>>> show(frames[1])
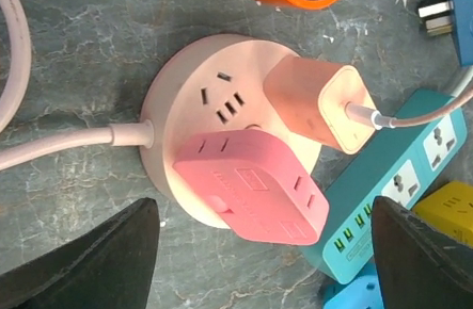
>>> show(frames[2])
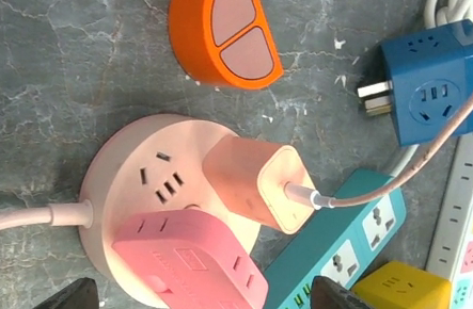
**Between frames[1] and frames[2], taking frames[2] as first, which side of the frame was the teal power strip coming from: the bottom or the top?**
the bottom

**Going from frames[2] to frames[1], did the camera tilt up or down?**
down

